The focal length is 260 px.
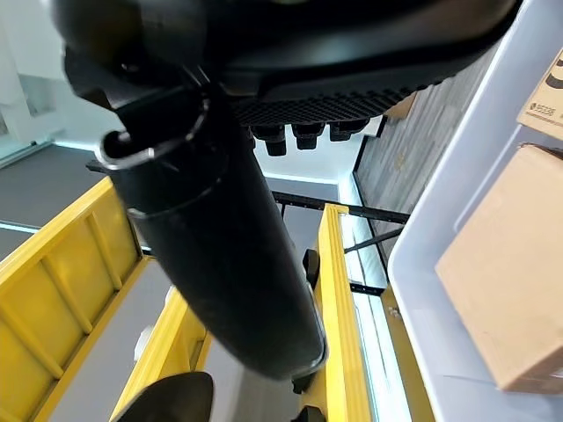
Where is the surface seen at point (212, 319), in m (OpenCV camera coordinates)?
(-0.019, 0.028, 0.074)

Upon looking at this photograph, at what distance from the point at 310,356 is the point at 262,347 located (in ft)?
0.07

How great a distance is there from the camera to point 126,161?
0.05m

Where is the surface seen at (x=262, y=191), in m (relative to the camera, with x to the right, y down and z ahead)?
(-0.005, -0.007, 0.068)

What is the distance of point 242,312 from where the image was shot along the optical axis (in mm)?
74

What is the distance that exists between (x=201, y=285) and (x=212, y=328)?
0.73 inches

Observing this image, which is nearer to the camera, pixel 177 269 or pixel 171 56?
pixel 171 56

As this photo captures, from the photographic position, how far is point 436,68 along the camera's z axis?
0.161 feet

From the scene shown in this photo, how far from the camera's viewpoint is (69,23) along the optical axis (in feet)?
0.13

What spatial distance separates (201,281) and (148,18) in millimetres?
53

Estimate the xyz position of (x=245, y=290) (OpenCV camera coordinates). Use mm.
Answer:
(-9, 19, 71)

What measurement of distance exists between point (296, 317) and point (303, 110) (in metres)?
0.06

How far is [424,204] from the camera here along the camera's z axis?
11.44 inches

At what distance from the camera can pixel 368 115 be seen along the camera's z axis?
0.249ft

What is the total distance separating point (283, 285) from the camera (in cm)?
7.7

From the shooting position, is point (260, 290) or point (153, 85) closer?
point (153, 85)

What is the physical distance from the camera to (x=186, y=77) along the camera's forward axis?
0.156 feet

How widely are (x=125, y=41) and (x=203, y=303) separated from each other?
59 mm

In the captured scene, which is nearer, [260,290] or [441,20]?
[441,20]

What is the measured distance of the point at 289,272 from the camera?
78mm
